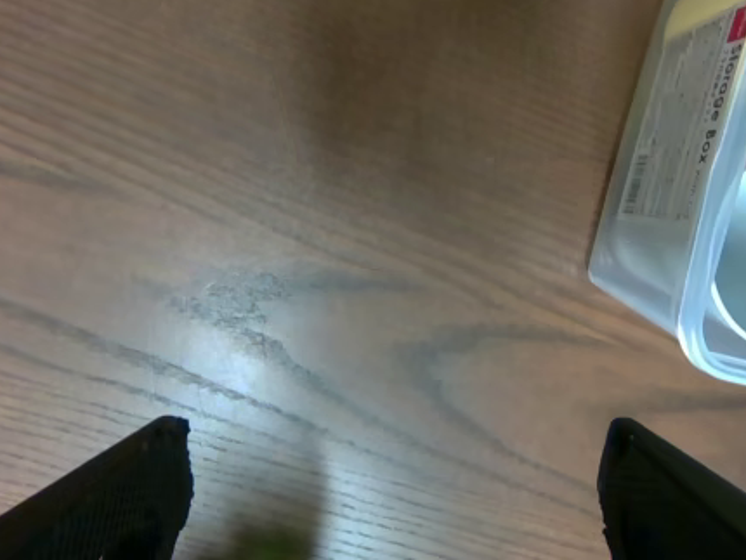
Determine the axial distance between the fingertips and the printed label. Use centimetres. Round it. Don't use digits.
Fourteen centimetres.
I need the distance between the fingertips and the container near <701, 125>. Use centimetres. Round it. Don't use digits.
Sixteen centimetres.
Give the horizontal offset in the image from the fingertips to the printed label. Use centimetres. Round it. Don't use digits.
Right eleven centimetres.
